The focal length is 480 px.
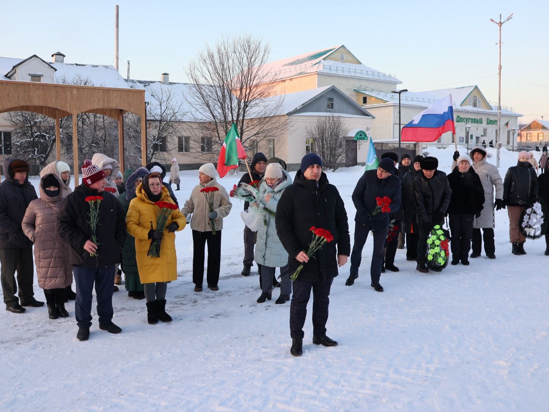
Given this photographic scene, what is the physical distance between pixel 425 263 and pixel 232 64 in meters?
25.2

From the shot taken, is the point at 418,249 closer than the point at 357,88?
Yes

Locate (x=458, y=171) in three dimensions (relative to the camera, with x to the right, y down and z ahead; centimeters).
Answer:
(311, -58, 806)

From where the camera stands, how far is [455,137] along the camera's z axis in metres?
9.09

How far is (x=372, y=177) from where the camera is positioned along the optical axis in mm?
6824

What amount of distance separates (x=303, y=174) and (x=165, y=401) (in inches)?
86.9

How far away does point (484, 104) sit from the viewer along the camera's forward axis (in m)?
60.1

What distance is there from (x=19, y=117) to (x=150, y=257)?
97.5 feet

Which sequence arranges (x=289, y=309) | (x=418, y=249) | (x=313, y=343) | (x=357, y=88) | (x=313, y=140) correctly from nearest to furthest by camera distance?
(x=313, y=343) < (x=289, y=309) < (x=418, y=249) < (x=313, y=140) < (x=357, y=88)

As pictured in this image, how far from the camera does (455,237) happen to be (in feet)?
26.3

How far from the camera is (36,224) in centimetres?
530

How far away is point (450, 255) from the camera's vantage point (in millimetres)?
8685

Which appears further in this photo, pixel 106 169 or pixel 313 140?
pixel 313 140

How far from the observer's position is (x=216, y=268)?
6634 millimetres

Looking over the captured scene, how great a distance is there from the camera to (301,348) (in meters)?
4.40

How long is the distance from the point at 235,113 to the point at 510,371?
28.7 meters

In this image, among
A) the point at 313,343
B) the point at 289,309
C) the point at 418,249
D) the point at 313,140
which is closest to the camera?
the point at 313,343

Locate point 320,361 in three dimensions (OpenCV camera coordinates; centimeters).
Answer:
(41, 136, 421)

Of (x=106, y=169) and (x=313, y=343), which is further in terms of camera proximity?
(x=106, y=169)

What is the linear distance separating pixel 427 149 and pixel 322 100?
1068 centimetres

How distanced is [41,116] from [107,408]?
30457 millimetres

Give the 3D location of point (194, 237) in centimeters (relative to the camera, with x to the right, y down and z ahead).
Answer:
(-110, 43, 665)

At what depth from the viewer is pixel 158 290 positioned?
532 cm
